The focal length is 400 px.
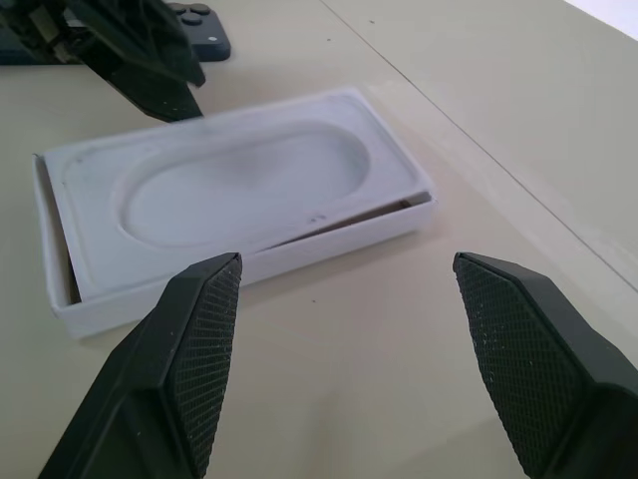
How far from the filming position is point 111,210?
0.174 meters

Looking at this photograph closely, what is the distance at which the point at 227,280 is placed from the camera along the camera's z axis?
9.0cm

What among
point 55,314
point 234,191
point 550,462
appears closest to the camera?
point 550,462

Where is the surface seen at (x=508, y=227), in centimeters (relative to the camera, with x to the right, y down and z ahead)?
(12.0, -0.7, 24.1)

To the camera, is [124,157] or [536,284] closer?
[536,284]

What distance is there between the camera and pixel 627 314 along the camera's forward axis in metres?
0.211

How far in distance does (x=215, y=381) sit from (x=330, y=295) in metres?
0.111

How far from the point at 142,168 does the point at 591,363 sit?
19.0 centimetres

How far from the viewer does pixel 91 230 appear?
0.544ft

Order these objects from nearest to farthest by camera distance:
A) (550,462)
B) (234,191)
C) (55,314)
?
(550,462) < (55,314) < (234,191)

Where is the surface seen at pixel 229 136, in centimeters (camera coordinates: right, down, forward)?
(-4.5, -5.5, 21.2)

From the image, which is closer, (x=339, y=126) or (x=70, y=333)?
(x=70, y=333)

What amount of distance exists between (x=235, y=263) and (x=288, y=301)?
83 mm

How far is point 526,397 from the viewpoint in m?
0.069

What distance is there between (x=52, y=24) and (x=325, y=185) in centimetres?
14.4

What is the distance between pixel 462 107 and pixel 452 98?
0.014 m

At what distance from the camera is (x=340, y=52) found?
0.358 m

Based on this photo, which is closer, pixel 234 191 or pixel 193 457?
pixel 193 457

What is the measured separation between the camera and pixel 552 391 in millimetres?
62

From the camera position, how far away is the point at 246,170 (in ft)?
0.694

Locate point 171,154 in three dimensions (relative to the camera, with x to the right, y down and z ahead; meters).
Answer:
(-0.072, -0.043, 0.199)

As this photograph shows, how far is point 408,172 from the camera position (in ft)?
0.705

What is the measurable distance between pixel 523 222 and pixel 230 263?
0.216 metres
